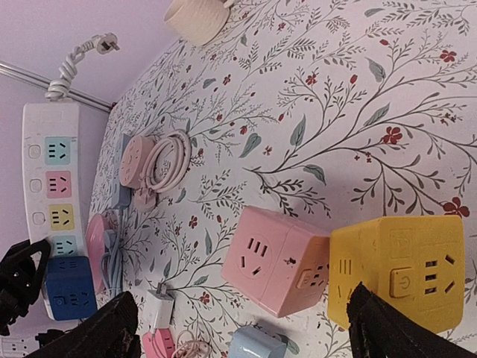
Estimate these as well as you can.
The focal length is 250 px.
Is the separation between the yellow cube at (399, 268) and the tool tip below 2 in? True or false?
False.
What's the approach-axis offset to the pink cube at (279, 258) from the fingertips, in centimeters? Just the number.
5.2
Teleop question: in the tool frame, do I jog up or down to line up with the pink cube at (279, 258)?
down
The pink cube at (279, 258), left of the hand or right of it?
right
